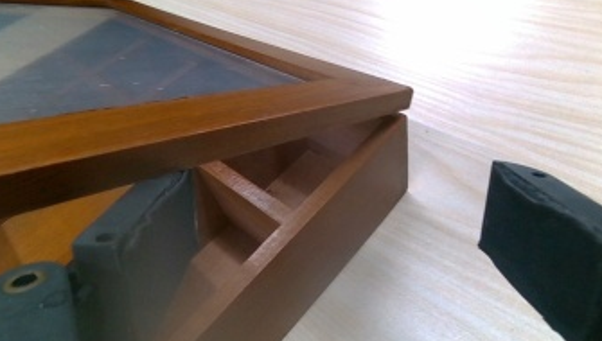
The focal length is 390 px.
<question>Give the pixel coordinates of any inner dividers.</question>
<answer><234, 201></answer>
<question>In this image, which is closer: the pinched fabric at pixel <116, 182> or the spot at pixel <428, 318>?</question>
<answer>not in this picture</answer>
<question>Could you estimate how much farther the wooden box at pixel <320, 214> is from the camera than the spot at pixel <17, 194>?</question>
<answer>81 millimeters</answer>
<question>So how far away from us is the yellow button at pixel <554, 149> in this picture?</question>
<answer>no yellow button in this image</answer>
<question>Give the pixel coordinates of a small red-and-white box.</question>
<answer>no small red-and-white box in view</answer>
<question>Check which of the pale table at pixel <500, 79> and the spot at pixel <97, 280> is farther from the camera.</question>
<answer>the pale table at pixel <500, 79></answer>
